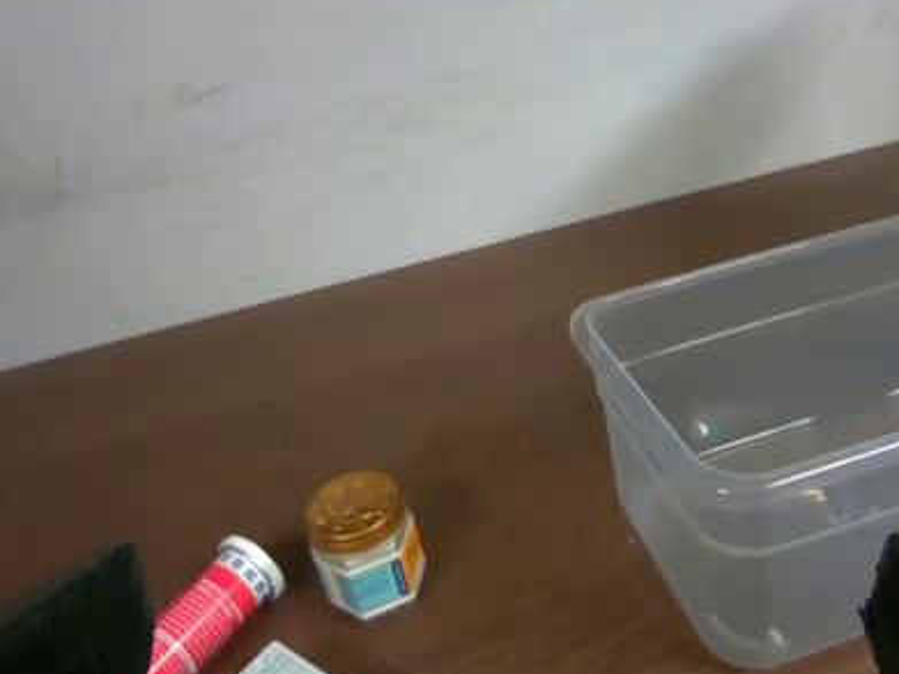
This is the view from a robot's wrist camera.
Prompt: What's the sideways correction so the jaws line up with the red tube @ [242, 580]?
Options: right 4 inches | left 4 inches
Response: left 4 inches

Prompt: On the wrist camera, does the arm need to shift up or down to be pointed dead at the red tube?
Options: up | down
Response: down

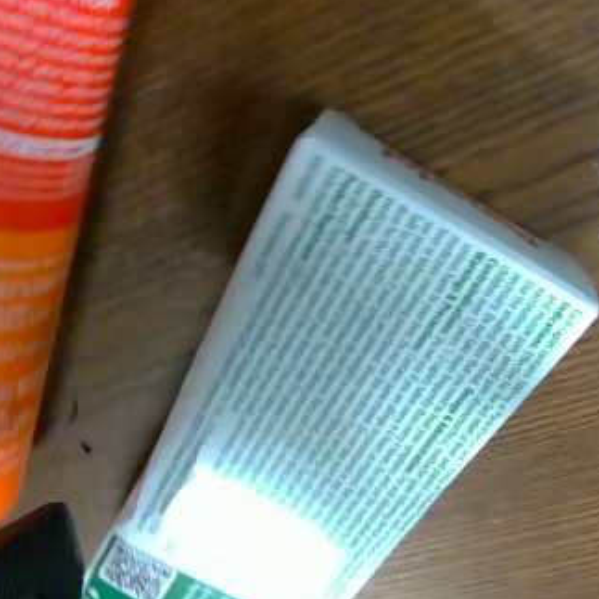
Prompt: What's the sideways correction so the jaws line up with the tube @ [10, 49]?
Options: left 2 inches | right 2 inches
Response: left 2 inches

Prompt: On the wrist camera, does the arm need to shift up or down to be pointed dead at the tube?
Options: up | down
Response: up

